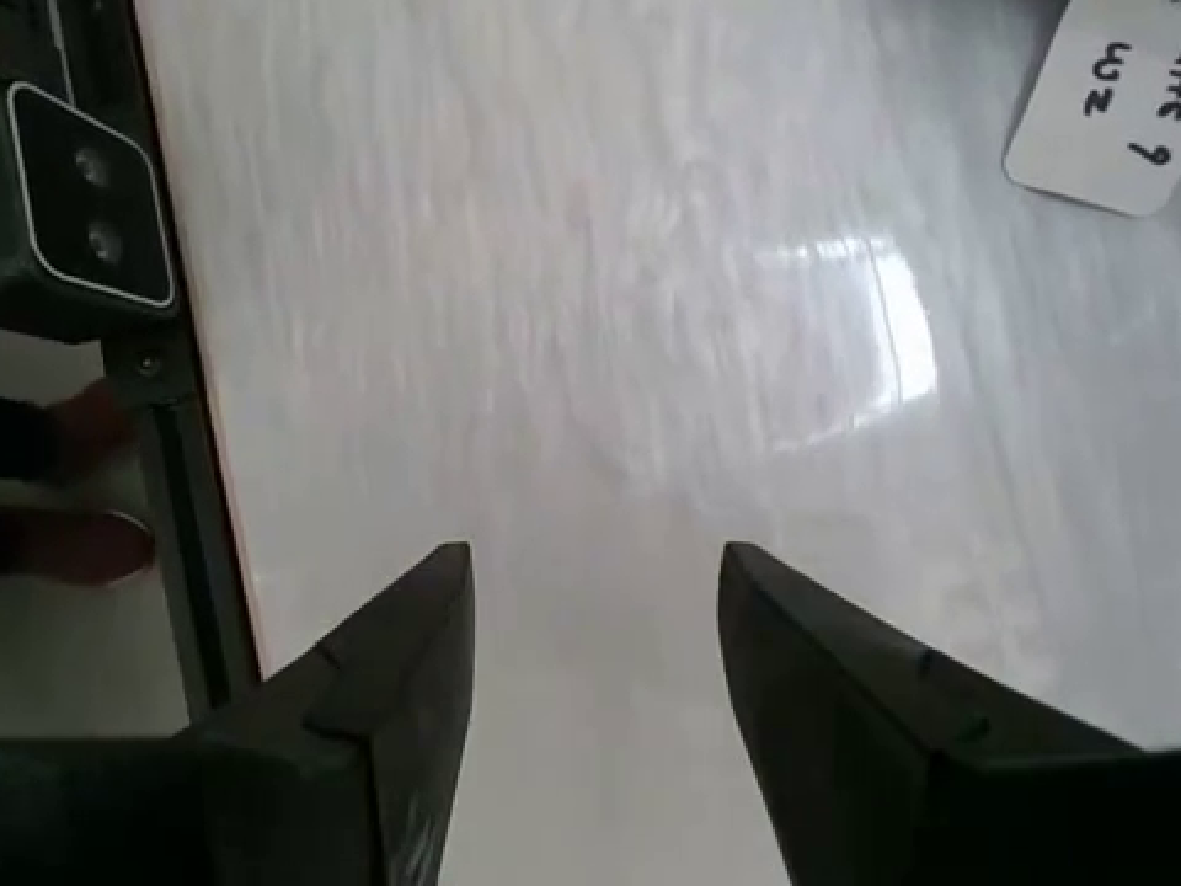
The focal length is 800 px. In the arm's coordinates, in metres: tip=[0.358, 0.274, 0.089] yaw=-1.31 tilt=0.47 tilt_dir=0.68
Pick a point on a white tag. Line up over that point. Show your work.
White tag: at (1147, 52)
Spot straight below the gripper: (634, 546)
Error right in the image: about 0.118 m
Error up in the image: about 0.114 m
Image right, in the arm's axes = (cos(yaw), sin(yaw)) = (cos(-1.31), sin(-1.31)) = (0.258, -0.966)
Image up, in the arm's axes = (-sin(yaw), cos(yaw)) = (0.966, 0.258)
Move = error right * image right + error up * image up = 0.118 * (0.258, -0.966) + 0.114 * (0.966, 0.258) = (0.141, -0.085) m
New position = tip + move = (0.358, 0.274) + (0.141, -0.085) = (0.499, 0.189) m
Length of the move = sqrt(0.141^2 + (-0.085)^2) = 0.165 m
Already lined up (within 0.02 m)? 0.165 >= 0.02, so no
